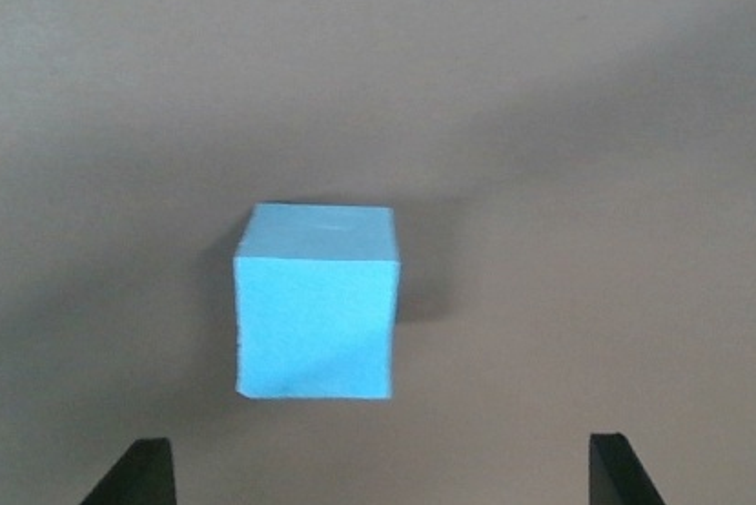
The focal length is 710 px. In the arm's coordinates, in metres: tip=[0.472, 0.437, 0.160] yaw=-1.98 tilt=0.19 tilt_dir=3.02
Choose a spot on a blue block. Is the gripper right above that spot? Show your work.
Blue block: at (317, 268)
Going straight down, the gripper lands at: (381, 275)
Offset right in the image ≈ -0.023 m
Offset up in the image ≈ 0.004 m
Image right, in the arm's axes = (cos(yaw), sin(yaw)) = (cos(-1.98), sin(-1.98)) = (-0.398, -0.917)
Image up, in the arm's axes = (-sin(yaw), cos(yaw)) = (0.917, -0.398)
Move = offset right × image right + offset up × image up = -0.023 × (-0.398, -0.917) + 0.004 × (0.917, -0.398) = (0.013, 0.019) m
Target = tip + move = (0.472, 0.437) + (0.013, 0.019) = (0.485, 0.456) m
Length of the move = √(0.013² + 0.019²) = 0.023 m
Lined up (within 0.02 m)? 0.023 ≥ 0.02, so no
